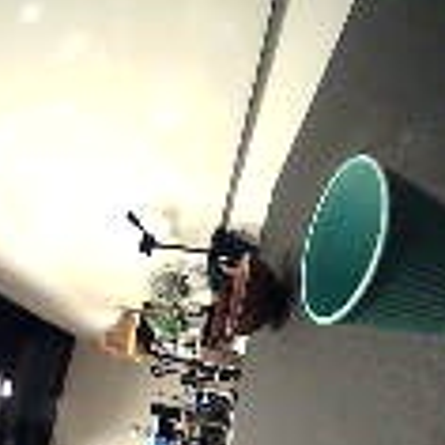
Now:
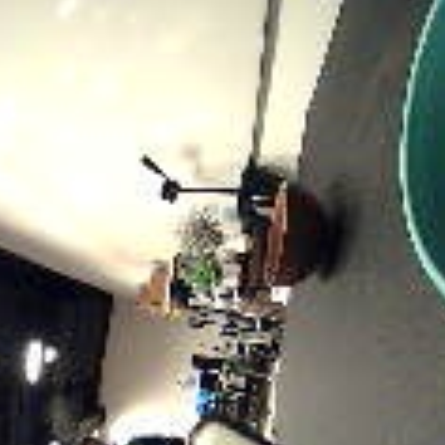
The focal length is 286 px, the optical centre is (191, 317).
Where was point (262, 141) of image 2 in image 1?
[233, 209]
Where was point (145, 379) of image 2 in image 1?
[101, 423]
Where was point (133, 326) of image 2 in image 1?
[94, 369]
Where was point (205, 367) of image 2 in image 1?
[163, 415]
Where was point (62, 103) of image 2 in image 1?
[62, 153]
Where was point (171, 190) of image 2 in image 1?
[148, 245]
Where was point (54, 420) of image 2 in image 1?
out of view
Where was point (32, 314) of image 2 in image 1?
out of view
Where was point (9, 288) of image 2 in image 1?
out of view
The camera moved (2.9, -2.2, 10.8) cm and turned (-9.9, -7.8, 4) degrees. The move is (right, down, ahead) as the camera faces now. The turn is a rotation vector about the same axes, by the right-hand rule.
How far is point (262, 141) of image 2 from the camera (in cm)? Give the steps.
Match in image 1: (233, 209)
Lens distortion: too large to triangulate
Depth by eye ~ 95.9 cm
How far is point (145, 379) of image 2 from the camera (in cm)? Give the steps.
Match in image 1: (101, 423)
Lens distortion: too large to triangulate
Depth by eye ~ 667.3 cm
